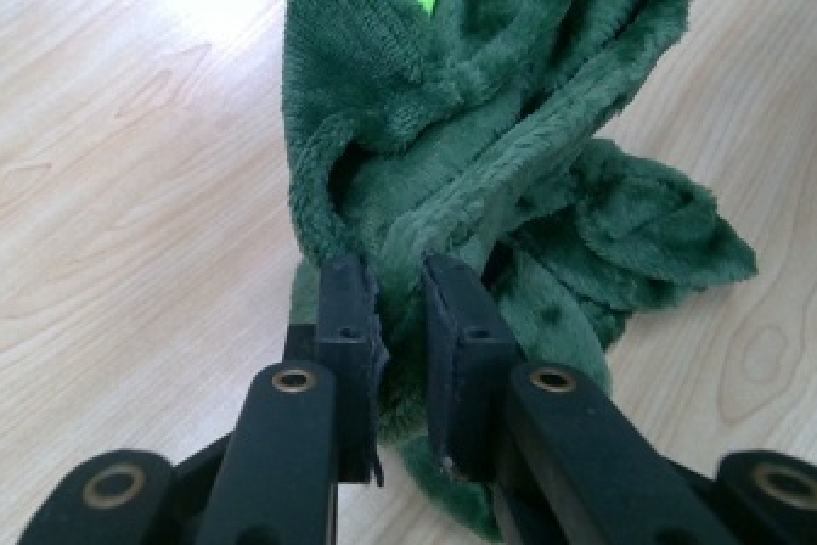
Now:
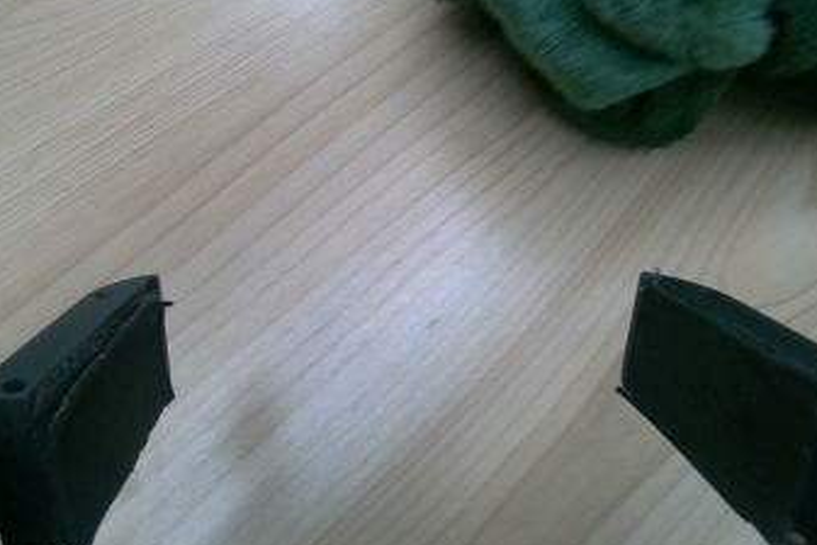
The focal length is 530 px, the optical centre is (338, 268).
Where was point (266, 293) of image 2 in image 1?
out of view
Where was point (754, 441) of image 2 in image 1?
on the gripper
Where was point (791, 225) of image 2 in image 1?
out of view
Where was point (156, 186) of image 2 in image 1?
out of view
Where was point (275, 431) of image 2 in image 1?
out of view
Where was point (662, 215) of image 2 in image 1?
out of view
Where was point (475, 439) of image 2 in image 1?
out of view
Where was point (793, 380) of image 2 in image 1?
on the gripper
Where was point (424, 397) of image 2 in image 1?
out of view
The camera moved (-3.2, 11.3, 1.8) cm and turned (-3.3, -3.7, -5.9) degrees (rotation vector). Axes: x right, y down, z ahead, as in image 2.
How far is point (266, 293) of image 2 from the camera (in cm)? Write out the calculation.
In image 1: out of view, so can't triangulate
Estimated depth ≈ 14.5 cm
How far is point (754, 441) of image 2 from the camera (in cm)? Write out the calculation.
In image 1: it moves with the camera, so can't triangulate
Estimated depth ≈ 6.8 cm
